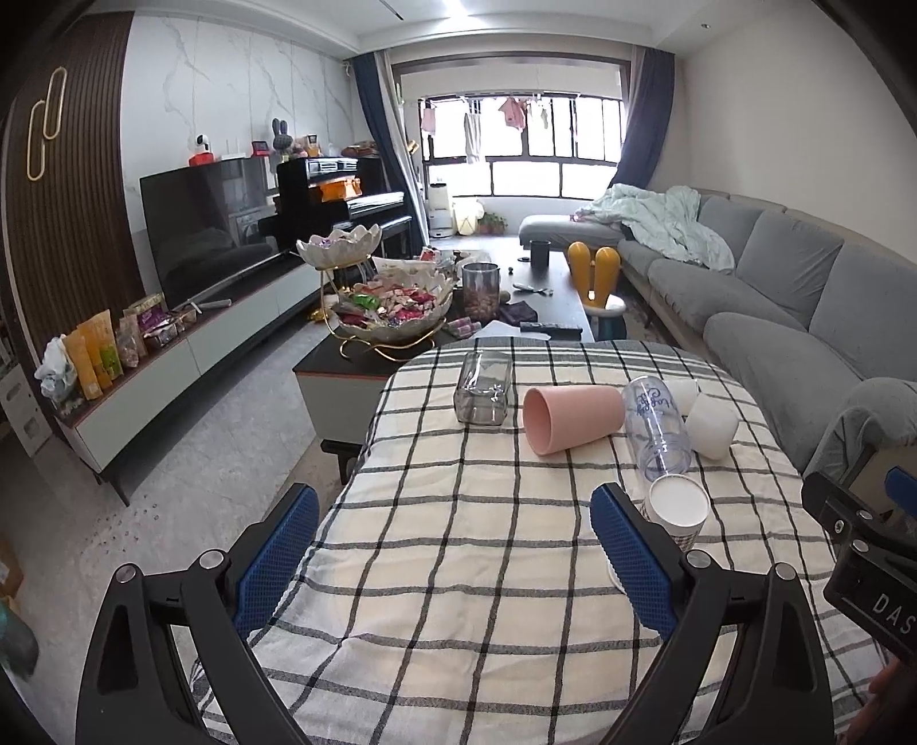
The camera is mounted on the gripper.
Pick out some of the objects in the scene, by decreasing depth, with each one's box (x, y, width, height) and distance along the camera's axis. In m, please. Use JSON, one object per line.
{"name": "black piano", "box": [258, 158, 155, 100], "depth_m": 2.107}
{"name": "light green blanket", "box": [577, 184, 158, 87], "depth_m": 1.821}
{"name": "black television", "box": [140, 157, 141, 151], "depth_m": 1.415}
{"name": "clear glass jar", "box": [462, 262, 38, 61], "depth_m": 0.865}
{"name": "black remote control", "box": [519, 321, 63, 19], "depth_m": 0.832}
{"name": "candy bowl", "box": [335, 262, 119, 83], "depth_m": 0.784}
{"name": "candy bowl", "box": [296, 225, 86, 45], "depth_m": 0.644}
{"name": "clear glass jar", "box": [453, 350, 59, 76], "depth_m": 0.407}
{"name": "white paper cup", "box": [665, 379, 35, 38], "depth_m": 0.375}
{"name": "pink cup", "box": [523, 385, 102, 71], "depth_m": 0.347}
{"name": "white paper cup", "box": [685, 394, 54, 67], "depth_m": 0.325}
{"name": "clear plastic bottle", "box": [622, 376, 70, 107], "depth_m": 0.322}
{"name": "white paper cup", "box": [640, 475, 70, 77], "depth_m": 0.205}

